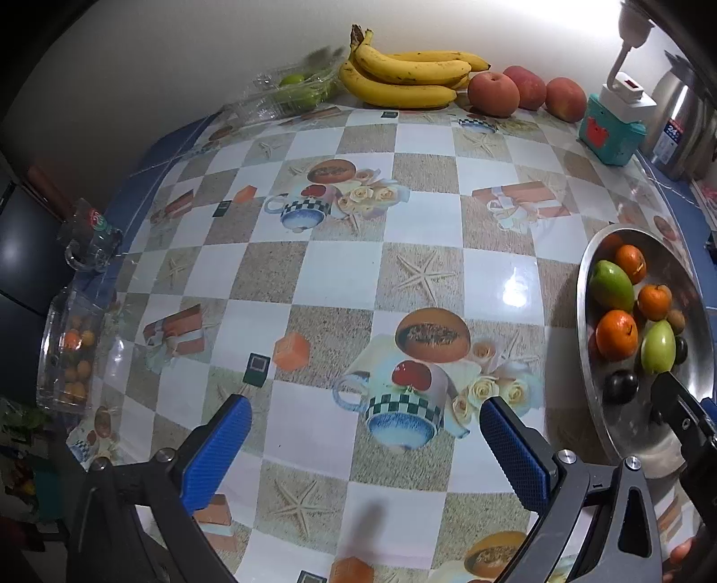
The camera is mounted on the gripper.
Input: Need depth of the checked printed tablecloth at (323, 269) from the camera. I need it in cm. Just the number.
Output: 22.4
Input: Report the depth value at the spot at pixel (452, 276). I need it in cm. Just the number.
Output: 20.4
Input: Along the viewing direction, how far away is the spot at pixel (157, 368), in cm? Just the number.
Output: 21.8
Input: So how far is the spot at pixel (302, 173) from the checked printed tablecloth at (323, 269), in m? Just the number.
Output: 0.135
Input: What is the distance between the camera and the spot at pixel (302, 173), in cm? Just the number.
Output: 27.3
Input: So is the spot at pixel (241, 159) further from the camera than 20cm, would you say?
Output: Yes.
